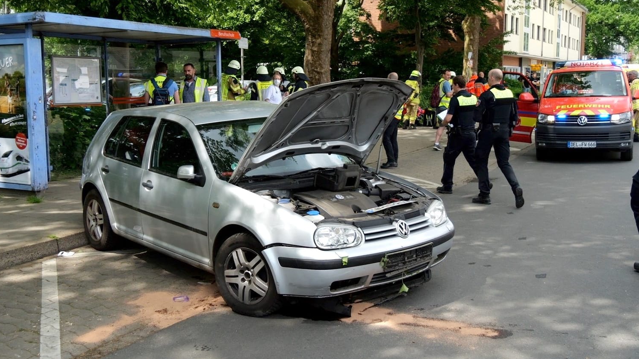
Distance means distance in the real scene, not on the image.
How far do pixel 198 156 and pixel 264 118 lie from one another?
35.4 inches

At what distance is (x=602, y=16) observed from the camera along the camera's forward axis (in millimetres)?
77053

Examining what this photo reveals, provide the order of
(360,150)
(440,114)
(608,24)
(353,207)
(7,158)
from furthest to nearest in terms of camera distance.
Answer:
(608,24) → (440,114) → (7,158) → (360,150) → (353,207)

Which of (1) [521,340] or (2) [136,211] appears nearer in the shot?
(1) [521,340]

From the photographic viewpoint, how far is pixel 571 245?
6.77 meters

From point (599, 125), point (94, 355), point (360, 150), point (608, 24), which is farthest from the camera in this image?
point (608, 24)

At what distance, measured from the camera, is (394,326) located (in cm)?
460

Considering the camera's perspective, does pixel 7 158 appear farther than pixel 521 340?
Yes

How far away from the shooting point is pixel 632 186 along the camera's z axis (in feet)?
18.9

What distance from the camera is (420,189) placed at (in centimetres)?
571

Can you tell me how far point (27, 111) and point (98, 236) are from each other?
2862 millimetres

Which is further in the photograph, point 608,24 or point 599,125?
point 608,24

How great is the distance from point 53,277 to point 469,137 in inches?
242

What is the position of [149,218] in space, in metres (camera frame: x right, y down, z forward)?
(-1.56, 0.36, 5.75)

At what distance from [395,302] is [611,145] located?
9.34m

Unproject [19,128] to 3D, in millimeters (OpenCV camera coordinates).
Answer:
(-4160, -712, 8687)

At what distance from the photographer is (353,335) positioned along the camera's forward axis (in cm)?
443

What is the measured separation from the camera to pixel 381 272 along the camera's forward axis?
4684 mm

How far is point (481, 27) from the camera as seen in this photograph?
3124cm

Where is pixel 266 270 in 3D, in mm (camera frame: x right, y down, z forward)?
(-391, 676, 4682)

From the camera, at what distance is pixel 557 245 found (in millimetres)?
6786

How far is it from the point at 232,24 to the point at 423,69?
10.6 metres

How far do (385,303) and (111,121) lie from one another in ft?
11.6
